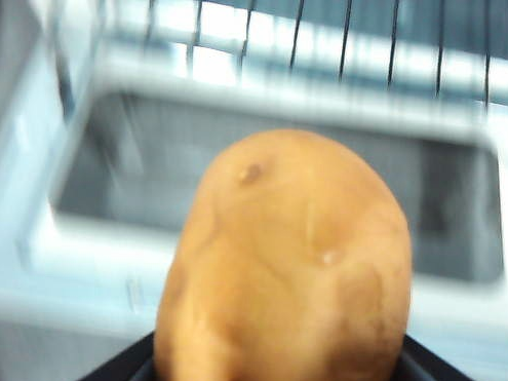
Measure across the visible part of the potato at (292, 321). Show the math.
True span ≈ 5.3 cm
Endpoints: (164, 288), (401, 350)
Span in pixels = √((401 - 164)² + (350 - 288)²) = 245 px
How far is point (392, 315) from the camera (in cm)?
9.5
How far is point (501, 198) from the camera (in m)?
0.29
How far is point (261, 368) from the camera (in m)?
0.08
